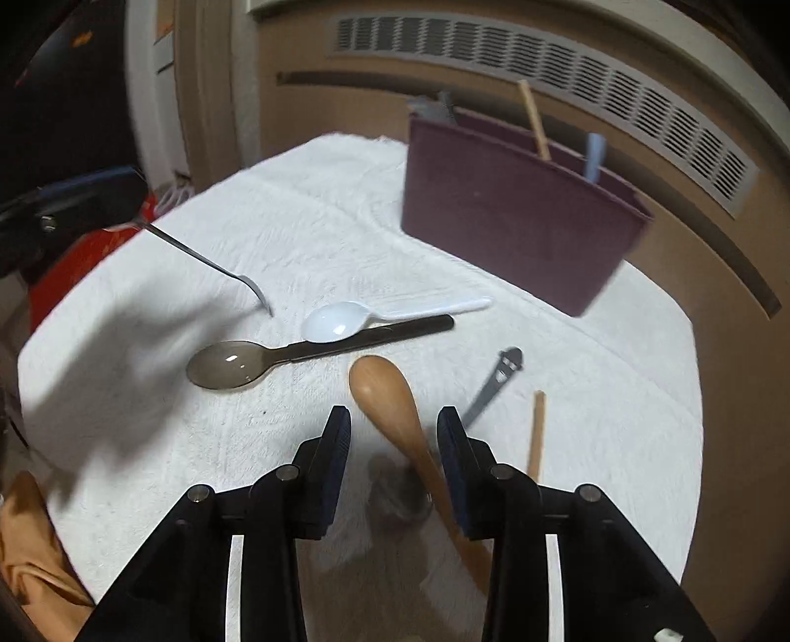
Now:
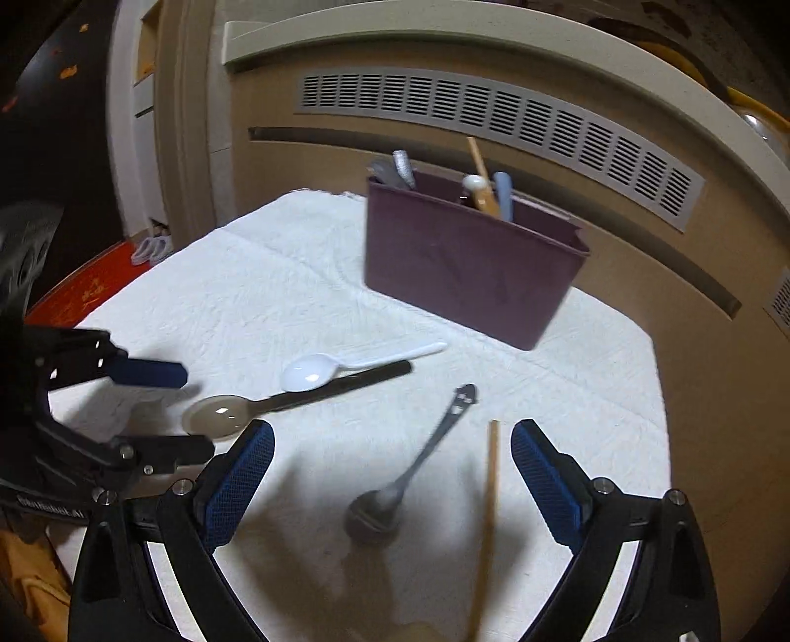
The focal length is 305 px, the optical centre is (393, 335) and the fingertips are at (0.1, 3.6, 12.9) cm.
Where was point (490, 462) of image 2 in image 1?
[534, 438]
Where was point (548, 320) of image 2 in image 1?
[601, 286]
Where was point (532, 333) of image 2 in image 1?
[582, 298]
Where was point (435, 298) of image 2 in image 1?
[479, 249]
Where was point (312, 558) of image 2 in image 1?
[328, 541]
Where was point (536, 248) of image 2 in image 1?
[597, 203]
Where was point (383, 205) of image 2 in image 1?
[426, 143]
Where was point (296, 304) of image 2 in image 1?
[325, 247]
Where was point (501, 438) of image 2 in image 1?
[546, 412]
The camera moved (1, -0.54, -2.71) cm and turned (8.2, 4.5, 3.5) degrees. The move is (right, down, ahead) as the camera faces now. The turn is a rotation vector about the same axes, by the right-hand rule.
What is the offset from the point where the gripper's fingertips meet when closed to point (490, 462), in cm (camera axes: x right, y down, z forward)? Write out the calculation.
Same point in image 1: (534, 438)
Lens distortion: too large to triangulate
Depth by eye ≈ 17.8 cm
Right of the camera ≈ 6.3 cm
Down from the camera ≈ 8.2 cm
From the fingertips = (right, down, depth) − fingertips = (6.3, 8.2, 17.8) − (0.1, 3.6, 12.9) = (6.2, 4.6, 4.9) cm
Is that point where the fingertips would close? no
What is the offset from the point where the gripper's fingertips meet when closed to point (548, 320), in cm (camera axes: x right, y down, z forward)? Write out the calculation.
Same point in image 1: (601, 286)
Lens distortion: too large to triangulate
Depth by eye ≈ 23.2 cm
Right of the camera ≈ 13.1 cm
Down from the camera ≈ -1.2 cm
From the fingertips = (right, down, depth) − fingertips = (13.1, -1.2, 23.2) − (0.1, 3.6, 12.9) = (13.0, -4.8, 10.3) cm
Is that point where the fingertips would close? no
